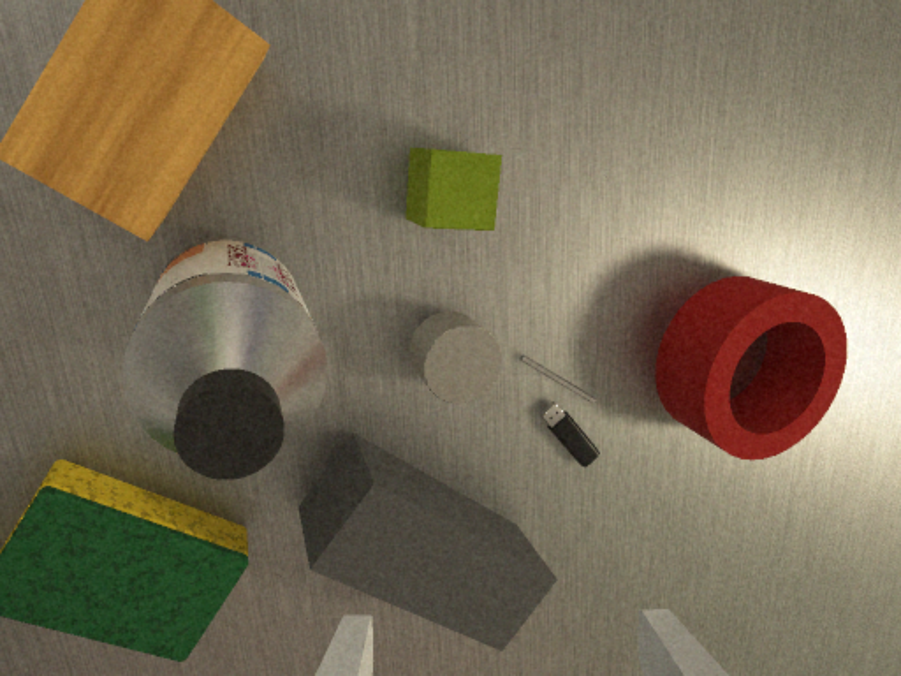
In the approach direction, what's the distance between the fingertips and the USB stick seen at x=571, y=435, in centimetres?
Approximately 29.2 cm.
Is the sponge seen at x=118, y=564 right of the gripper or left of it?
Left.
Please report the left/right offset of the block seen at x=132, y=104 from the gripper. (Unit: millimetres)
Left 124 mm.
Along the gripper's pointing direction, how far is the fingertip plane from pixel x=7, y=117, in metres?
Approximately 0.177 m.
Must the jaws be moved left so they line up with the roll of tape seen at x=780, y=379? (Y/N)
N.
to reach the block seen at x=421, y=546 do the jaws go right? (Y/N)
N.
